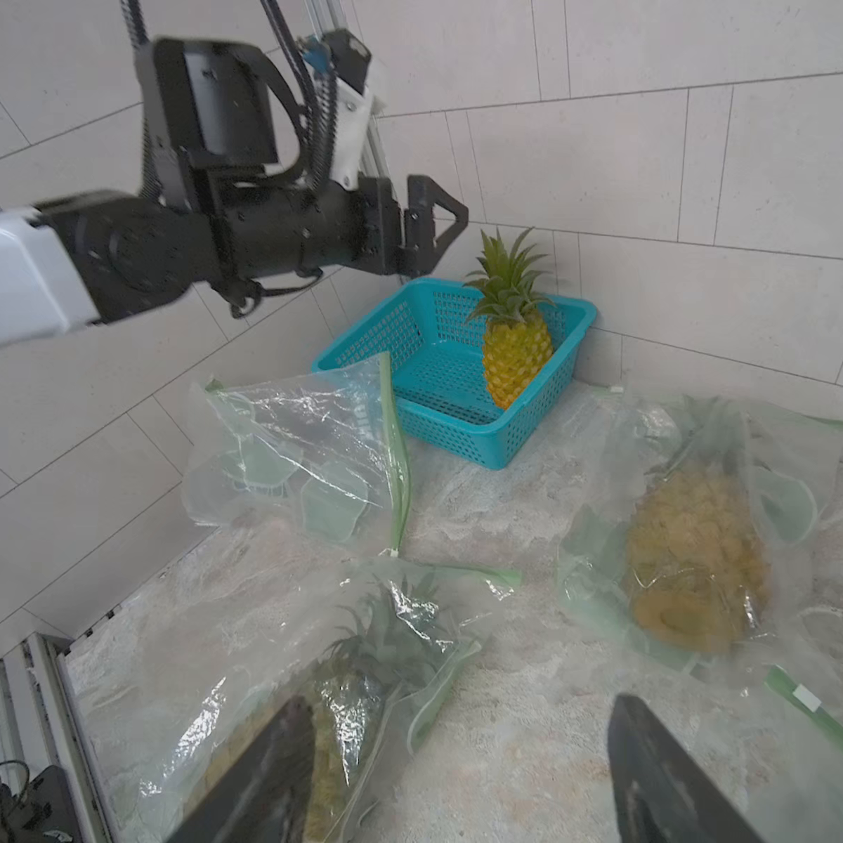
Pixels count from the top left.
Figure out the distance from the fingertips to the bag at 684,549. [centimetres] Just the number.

32.0

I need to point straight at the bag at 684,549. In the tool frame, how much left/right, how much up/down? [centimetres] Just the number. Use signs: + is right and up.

(17.0, -14.0)

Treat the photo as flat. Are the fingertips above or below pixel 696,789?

above

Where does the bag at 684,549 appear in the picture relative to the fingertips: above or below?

above

